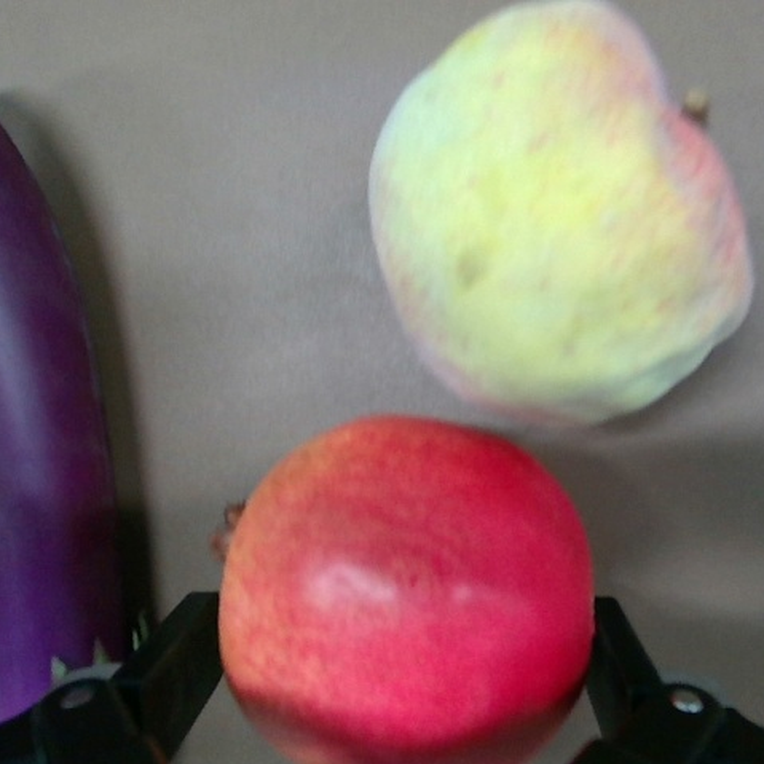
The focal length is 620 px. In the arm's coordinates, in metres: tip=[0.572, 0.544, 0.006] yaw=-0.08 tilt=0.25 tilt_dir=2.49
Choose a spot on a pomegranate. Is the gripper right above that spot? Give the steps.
Pomegranate: pixel (407, 590)
Going straight down, the gripper lands at: (410, 609)
Gap right in the picture ≈ 0.015 m
Gap up in the picture ≈ 0.022 m
Picture right, in the arm's axes = (cos(yaw), sin(yaw)) = (cos(-0.08), sin(-0.08)) = (0.997, -0.080)
Picture up, in the arm's axes = (-sin(yaw), cos(yaw)) = (0.080, 0.997)
Move = gap right × picture right + gap up × picture up = 0.015 × (0.997, -0.080) + 0.022 × (0.080, 0.997) = (0.017, 0.021) m
Target = tip + move = (0.572, 0.544) + (0.017, 0.021) = (0.589, 0.565) m
Distance to move = √(0.017² + 0.021²) = 0.027 m
Lined up (within 0.02 m)? 0.027 ≥ 0.02, so no
